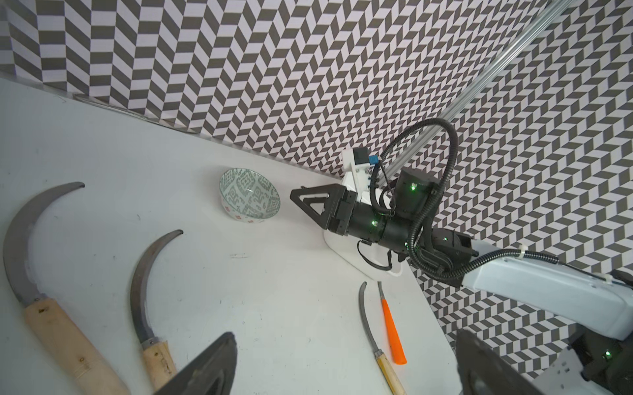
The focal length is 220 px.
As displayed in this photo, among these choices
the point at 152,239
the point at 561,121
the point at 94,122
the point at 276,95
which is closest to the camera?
the point at 152,239

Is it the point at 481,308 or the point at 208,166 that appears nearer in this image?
the point at 208,166

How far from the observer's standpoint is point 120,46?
14.69 inches

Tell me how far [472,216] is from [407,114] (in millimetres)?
405

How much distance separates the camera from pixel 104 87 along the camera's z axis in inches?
15.84

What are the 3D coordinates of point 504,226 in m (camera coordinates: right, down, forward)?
(0.541, 0.044, 0.707)

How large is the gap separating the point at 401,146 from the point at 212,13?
0.742m

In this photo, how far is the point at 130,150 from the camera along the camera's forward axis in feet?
1.274

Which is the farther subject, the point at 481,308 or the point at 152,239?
the point at 481,308

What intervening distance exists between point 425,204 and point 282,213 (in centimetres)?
34.3

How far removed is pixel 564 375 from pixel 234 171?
62.4cm

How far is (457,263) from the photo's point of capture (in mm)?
311

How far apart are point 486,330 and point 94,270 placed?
3.098 ft

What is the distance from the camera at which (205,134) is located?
540 millimetres

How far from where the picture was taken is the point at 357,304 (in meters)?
0.539

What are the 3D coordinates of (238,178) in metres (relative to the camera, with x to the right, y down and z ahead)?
(-0.200, -0.062, 0.460)

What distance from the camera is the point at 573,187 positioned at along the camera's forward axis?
1.984 feet

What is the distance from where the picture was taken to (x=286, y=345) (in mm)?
375

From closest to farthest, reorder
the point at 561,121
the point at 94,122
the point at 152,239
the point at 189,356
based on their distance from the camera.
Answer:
the point at 189,356
the point at 152,239
the point at 94,122
the point at 561,121

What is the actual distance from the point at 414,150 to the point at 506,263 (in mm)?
690

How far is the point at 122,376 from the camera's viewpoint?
0.243m

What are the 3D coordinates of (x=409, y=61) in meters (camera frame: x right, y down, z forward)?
(0.212, -0.397, 0.627)

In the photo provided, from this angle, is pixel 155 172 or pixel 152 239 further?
pixel 155 172
